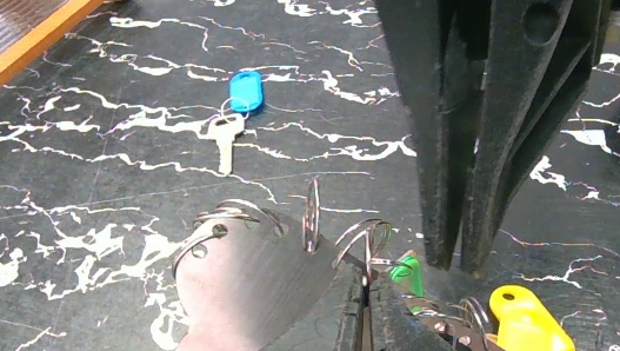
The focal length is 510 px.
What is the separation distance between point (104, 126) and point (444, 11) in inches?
11.93

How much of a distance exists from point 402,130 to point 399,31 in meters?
0.192

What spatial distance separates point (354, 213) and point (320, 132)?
7.2cm

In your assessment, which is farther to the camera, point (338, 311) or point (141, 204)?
point (141, 204)

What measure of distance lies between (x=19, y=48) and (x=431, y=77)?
38.4 centimetres

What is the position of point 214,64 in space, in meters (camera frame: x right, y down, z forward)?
(-0.070, -0.083, 0.404)

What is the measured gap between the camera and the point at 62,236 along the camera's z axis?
30.8 cm

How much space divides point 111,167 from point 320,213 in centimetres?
14.6

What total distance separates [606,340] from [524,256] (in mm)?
54

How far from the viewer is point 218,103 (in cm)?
36.8

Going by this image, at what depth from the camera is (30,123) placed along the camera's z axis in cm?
39.1

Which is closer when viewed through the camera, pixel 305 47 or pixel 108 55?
pixel 305 47

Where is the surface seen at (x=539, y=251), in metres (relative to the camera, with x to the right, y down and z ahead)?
(0.115, 0.038, 0.240)

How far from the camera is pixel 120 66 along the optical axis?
0.423 metres

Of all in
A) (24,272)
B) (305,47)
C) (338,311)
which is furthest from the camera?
(305,47)

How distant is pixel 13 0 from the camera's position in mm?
492

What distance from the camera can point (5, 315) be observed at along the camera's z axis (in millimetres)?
276

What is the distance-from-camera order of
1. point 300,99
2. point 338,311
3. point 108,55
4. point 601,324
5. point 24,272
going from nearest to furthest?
point 338,311, point 601,324, point 24,272, point 300,99, point 108,55

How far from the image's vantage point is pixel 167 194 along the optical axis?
1.033 feet

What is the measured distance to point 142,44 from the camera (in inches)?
17.34

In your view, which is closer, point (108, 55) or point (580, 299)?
point (580, 299)

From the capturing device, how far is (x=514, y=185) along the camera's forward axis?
0.461 ft

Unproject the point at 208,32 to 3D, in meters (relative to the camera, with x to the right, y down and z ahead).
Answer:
(-0.080, -0.115, 0.436)
